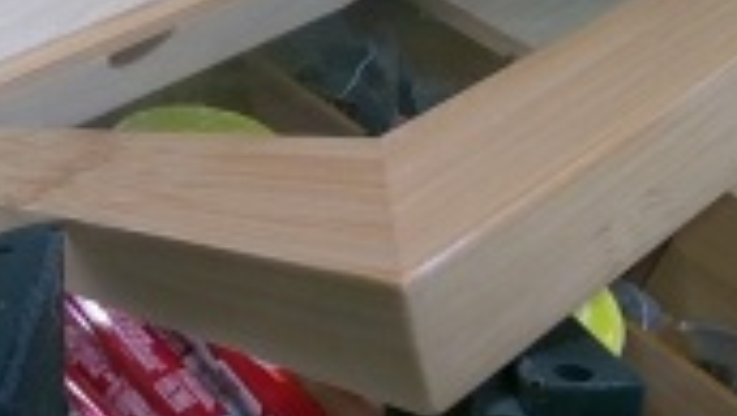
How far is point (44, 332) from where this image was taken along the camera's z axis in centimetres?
8.4

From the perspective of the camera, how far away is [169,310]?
4.00 inches

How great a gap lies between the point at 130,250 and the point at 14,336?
2.6 cm

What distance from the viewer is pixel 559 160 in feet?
0.293

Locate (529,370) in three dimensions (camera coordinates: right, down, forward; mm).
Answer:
(13, 14, 81)

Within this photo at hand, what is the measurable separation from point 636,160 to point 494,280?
0.021 m

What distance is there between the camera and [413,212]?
0.086 metres

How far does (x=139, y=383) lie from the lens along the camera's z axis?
0.705 ft

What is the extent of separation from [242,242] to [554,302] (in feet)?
0.095

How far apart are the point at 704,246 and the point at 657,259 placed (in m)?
0.015

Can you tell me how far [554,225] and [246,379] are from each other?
143 millimetres

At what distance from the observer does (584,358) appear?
0.084m

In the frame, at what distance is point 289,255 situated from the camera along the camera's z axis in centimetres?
8.3

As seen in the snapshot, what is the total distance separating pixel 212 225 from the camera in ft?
0.310

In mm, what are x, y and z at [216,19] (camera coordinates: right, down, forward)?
(-50, -62, 305)

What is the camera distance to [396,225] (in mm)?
85

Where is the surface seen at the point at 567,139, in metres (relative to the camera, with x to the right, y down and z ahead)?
(0.018, -0.006, 0.094)
